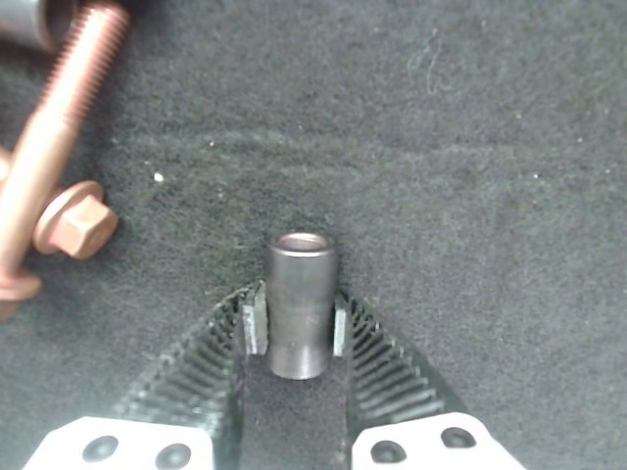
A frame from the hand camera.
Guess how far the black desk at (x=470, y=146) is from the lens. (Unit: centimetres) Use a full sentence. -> The range from the camera to the black desk is 11cm.
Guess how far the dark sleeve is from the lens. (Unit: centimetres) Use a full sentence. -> The range from the camera to the dark sleeve is 10cm.
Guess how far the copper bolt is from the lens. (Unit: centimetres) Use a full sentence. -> The range from the camera to the copper bolt is 10cm.
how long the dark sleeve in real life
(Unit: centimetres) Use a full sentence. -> Judging from the image, the dark sleeve is about 4cm long.
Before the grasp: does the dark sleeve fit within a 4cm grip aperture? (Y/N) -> Y
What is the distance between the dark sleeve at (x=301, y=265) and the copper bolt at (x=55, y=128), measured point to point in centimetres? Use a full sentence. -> Taking depth into account, the dark sleeve and the copper bolt are 6cm apart.
